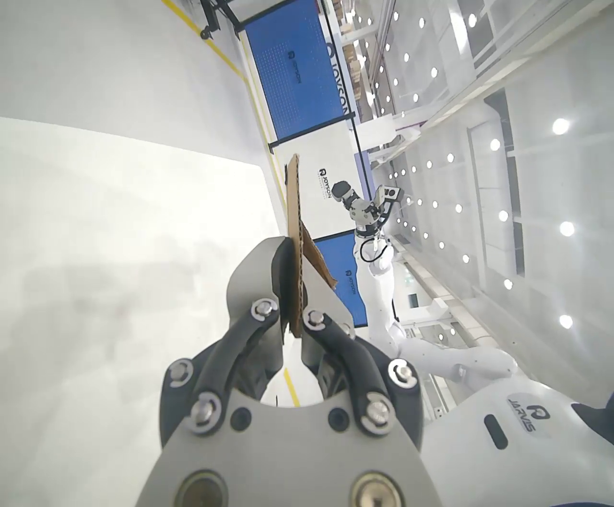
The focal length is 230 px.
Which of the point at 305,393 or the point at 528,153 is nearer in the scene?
the point at 305,393

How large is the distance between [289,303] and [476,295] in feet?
21.919

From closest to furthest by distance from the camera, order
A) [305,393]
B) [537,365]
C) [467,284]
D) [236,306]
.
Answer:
[236,306] < [305,393] < [537,365] < [467,284]

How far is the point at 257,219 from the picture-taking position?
2.224 feet

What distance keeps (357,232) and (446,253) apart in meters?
6.515

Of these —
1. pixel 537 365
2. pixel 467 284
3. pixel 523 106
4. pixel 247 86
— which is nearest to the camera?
pixel 247 86

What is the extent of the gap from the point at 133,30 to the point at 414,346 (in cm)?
202.4

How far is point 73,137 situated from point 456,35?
579.2 cm

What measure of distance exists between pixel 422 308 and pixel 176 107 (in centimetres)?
635.5

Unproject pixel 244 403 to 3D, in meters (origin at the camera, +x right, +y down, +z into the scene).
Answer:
(-0.013, 0.040, 0.061)

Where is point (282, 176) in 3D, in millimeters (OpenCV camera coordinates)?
(-155, -1173, 3338)

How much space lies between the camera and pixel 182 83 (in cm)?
150.2

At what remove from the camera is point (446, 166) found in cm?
520.4

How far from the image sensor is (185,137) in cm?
143.5

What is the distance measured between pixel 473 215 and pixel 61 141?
244.87 inches

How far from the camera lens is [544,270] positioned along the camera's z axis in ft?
11.671

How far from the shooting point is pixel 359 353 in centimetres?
7.4

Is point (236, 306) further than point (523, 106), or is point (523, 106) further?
point (523, 106)

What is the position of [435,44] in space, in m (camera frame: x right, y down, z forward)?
(2.718, -4.066, 4.049)

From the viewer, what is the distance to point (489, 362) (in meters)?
0.563

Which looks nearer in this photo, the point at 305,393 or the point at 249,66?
the point at 305,393

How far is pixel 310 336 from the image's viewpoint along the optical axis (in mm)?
83

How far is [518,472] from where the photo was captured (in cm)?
30.3
